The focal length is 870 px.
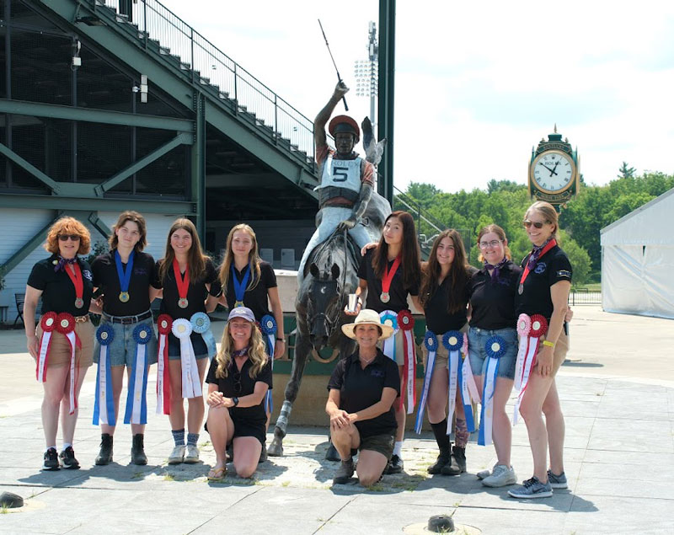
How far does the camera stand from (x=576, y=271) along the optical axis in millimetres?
67875

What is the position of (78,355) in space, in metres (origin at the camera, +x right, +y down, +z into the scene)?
(-2.02, 0.69, 6.84)

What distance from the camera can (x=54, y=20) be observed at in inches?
846

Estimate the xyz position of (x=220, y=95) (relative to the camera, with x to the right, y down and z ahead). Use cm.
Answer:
(-322, -475, 2414)

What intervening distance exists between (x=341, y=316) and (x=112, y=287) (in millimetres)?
1930

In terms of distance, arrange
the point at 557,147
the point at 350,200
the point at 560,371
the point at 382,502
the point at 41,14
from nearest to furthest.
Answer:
the point at 382,502
the point at 350,200
the point at 560,371
the point at 557,147
the point at 41,14

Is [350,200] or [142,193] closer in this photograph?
[350,200]

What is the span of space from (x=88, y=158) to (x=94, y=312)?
53.0ft

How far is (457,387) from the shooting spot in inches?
264

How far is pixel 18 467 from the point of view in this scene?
22.4ft

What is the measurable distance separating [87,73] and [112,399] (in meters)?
17.1

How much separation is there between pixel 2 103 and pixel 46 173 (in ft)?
6.75

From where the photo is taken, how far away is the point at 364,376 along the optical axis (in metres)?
6.45

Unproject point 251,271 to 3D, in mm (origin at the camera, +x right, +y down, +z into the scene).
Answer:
(-701, 35, 7164)

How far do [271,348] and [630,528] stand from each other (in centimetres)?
319

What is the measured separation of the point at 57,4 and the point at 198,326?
16.7 metres

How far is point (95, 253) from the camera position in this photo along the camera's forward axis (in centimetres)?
2175

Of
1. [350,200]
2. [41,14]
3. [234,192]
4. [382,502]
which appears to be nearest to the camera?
[382,502]

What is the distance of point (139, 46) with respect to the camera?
73.5 feet

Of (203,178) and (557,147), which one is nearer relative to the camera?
(557,147)

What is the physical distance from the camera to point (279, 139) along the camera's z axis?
25016mm

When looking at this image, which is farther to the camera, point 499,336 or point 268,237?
point 268,237

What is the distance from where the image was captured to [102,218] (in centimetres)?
2294
